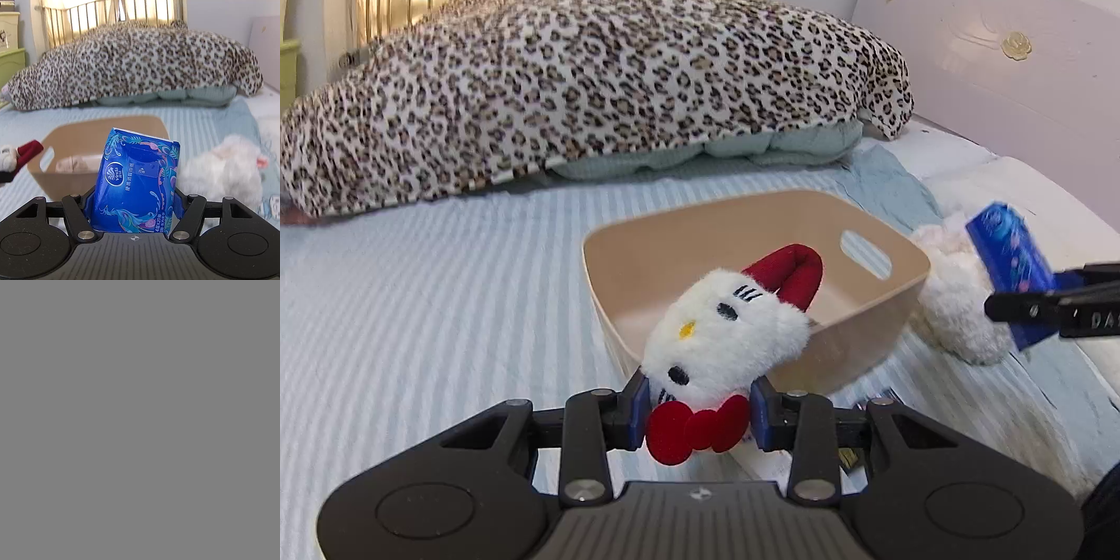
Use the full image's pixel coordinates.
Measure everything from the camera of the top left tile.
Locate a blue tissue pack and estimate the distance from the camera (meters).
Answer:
(137, 183), 0.111 meters

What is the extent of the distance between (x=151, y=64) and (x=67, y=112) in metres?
0.453

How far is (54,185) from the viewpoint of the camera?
26.3cm

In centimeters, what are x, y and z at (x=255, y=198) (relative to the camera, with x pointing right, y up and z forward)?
(17.8, -8.5, 18.6)

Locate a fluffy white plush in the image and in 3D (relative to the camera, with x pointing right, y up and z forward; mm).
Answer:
[221,172], at (142, -54, 249)

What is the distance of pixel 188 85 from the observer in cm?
62.4

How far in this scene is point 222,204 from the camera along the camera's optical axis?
7.9 cm

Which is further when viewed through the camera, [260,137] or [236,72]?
[236,72]

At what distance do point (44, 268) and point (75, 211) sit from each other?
0.134 feet

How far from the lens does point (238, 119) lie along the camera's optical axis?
54.1cm

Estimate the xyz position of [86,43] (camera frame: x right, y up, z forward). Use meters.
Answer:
(-0.262, 0.491, 0.678)

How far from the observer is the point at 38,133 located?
23.15 inches

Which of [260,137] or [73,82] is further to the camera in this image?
[73,82]

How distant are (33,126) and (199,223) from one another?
786 mm

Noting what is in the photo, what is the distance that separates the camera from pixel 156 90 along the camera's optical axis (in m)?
0.669

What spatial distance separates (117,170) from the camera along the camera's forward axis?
114 millimetres

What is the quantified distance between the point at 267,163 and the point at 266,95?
21.42 inches

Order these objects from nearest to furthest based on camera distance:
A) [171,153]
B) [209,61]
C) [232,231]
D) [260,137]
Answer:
[232,231] < [171,153] < [260,137] < [209,61]

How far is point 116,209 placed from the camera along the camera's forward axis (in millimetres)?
103
